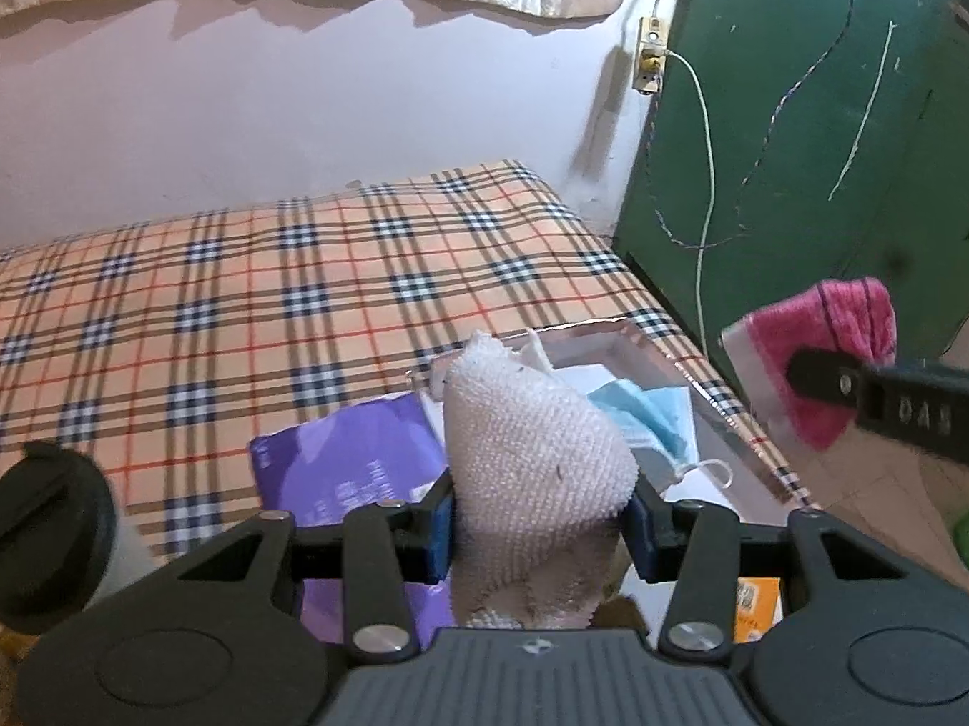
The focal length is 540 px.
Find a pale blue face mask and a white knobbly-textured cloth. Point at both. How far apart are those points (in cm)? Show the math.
Pale blue face mask: pixel (656, 419), depth ≈ 33.4 cm
White knobbly-textured cloth: pixel (545, 471), depth ≈ 11.7 cm
Difference across the image ≈ 7.3 cm
Depth difference = 33.4 − 11.7 = 21.7 cm
Distance = √(difference across the image² + depth difference²) = √(7.3² + 21.7²) = 22.9 cm
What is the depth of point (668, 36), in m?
0.955
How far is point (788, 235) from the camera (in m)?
0.800
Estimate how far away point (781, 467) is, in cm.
38.4
